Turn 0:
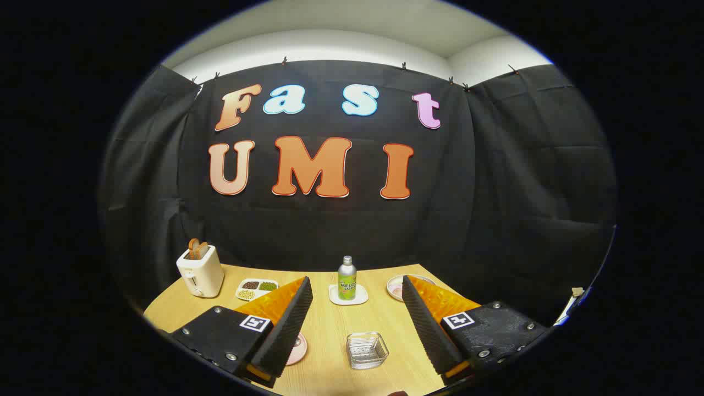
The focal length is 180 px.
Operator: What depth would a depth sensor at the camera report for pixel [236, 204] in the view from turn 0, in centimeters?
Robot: 74.0 centimeters
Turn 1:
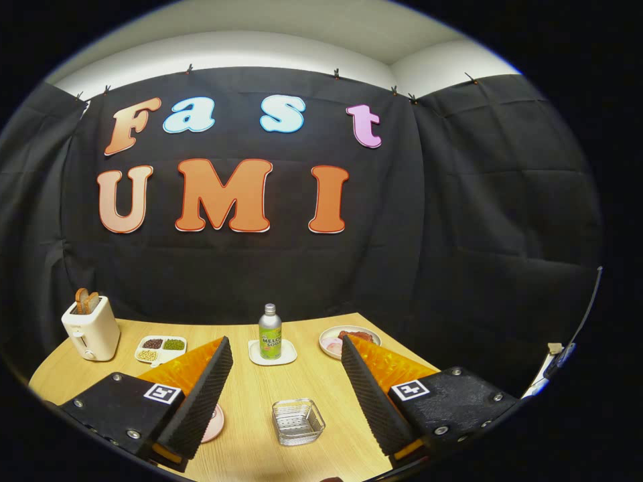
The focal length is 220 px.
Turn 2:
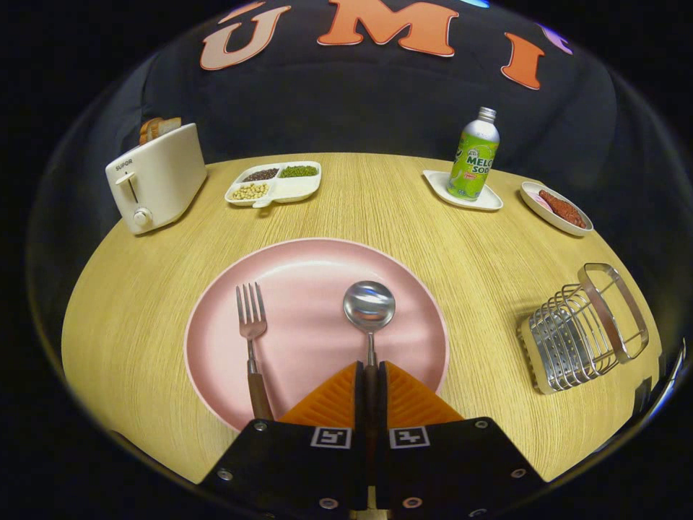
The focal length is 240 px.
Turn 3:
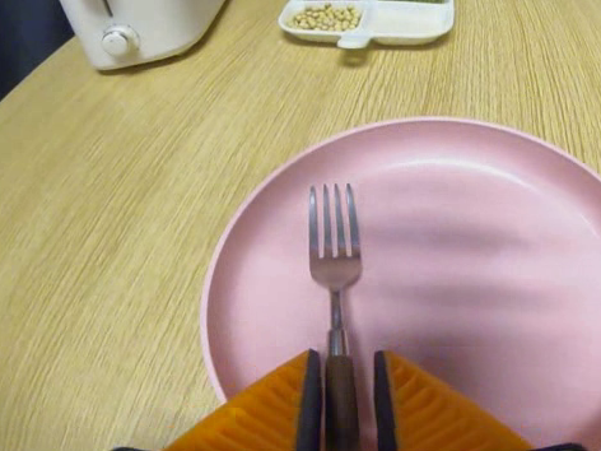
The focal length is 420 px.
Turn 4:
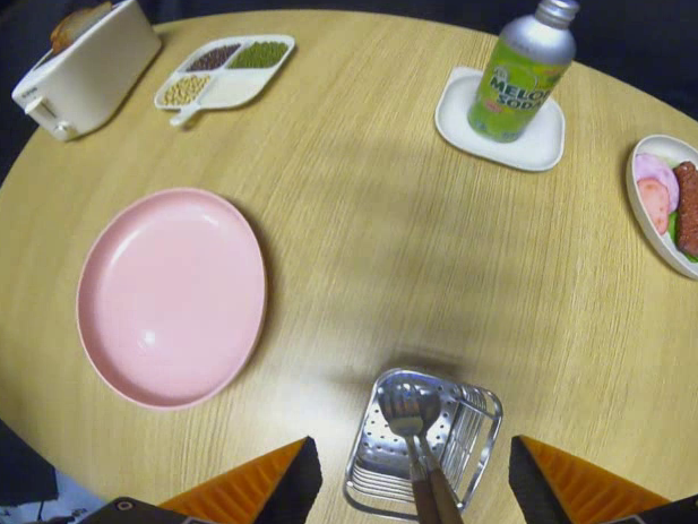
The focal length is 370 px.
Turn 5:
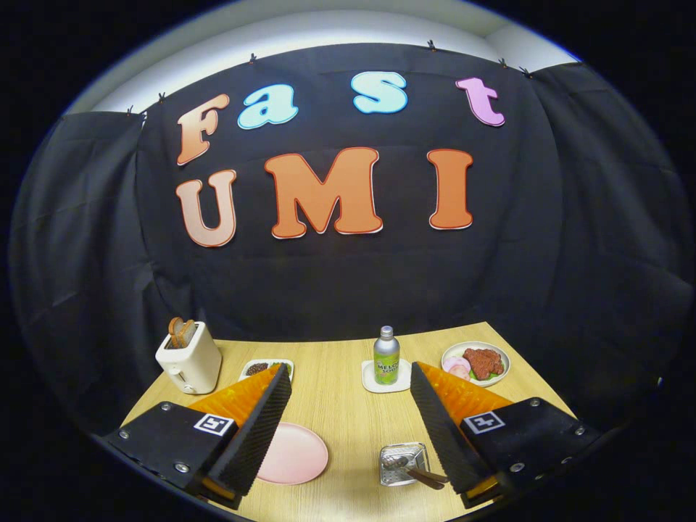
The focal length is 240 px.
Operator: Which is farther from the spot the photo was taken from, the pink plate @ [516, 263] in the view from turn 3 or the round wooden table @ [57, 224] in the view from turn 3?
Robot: the round wooden table
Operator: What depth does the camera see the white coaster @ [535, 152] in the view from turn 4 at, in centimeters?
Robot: 32.2 centimeters
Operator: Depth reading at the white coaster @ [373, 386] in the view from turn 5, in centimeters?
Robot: 50.7 centimeters
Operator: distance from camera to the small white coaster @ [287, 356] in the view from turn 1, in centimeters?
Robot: 52.0 centimeters
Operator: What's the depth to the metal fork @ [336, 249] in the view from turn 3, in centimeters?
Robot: 19.7 centimeters
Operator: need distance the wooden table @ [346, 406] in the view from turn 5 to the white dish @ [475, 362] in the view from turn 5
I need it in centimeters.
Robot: 35.2 centimeters
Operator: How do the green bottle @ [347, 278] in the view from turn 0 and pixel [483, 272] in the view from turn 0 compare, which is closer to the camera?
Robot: the green bottle @ [347, 278] in the view from turn 0
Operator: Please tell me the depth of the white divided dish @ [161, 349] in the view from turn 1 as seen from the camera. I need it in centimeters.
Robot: 41.8 centimeters
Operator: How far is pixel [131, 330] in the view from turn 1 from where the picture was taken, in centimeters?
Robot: 47.1 centimeters
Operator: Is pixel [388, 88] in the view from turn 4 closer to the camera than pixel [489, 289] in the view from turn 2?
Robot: no
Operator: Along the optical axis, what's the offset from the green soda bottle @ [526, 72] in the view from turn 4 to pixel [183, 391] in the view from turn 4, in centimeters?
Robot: 5.9 centimeters
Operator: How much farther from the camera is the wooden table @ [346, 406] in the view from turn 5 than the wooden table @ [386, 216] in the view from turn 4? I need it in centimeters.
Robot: 13.3 centimeters
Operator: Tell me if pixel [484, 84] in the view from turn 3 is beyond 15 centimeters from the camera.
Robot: yes
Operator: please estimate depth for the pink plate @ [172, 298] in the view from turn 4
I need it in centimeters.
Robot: 30.9 centimeters
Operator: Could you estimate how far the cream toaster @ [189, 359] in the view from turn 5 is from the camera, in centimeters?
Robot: 43.2 centimeters
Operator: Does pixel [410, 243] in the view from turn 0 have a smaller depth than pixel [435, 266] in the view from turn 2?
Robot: no
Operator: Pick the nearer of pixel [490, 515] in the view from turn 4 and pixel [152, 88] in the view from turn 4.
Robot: pixel [490, 515] in the view from turn 4
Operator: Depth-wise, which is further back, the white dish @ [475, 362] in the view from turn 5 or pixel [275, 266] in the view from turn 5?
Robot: pixel [275, 266] in the view from turn 5
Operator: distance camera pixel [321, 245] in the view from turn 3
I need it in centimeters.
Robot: 20.0 centimeters
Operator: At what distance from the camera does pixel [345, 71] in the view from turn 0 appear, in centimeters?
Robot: 73.3 centimeters
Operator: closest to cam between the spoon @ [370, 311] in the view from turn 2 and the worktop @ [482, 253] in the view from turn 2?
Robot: the spoon
